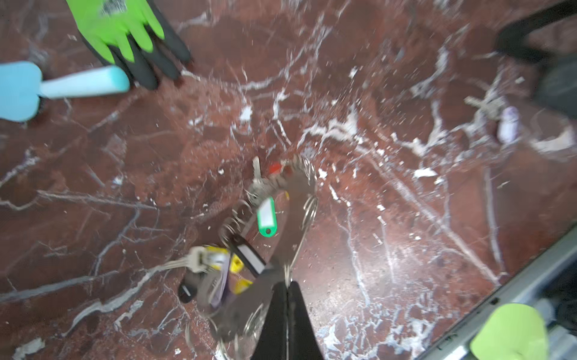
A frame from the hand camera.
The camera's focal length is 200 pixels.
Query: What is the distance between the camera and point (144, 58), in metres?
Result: Approximately 0.254 metres.
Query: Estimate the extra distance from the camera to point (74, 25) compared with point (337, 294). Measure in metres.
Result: Point (74, 25) is farther by 0.043 metres.
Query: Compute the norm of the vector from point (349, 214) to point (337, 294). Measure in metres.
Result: Close to 0.088 metres.
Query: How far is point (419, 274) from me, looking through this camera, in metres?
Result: Depth: 0.242 metres.
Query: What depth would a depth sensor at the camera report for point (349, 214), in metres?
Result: Maybe 0.250 metres.
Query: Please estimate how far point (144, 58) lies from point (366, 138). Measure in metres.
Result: Roughly 0.299 metres in a straight line.
